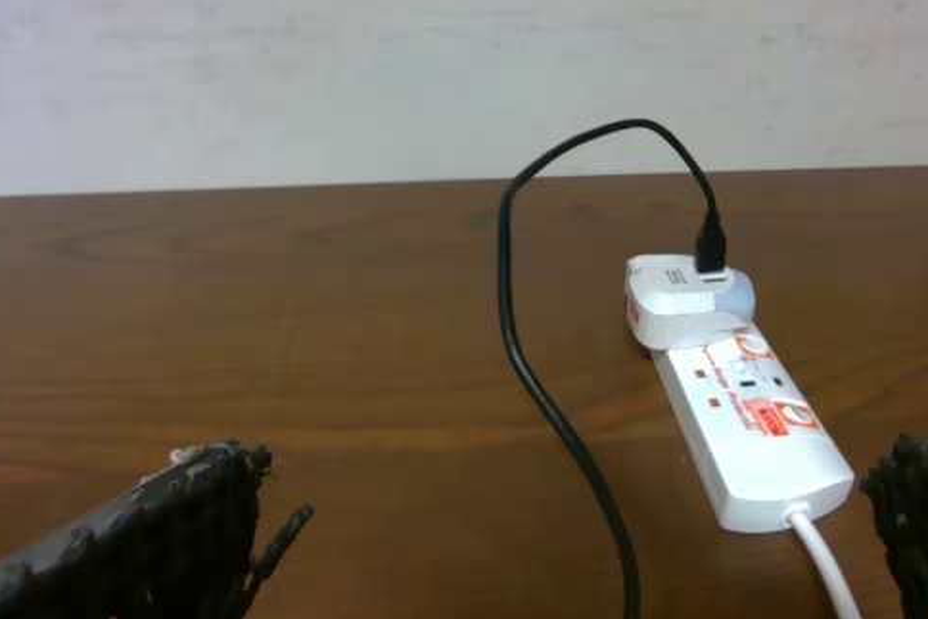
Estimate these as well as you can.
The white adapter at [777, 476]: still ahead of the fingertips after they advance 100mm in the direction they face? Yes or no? yes
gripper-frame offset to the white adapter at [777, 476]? 98mm right; 126mm down; 143mm forward
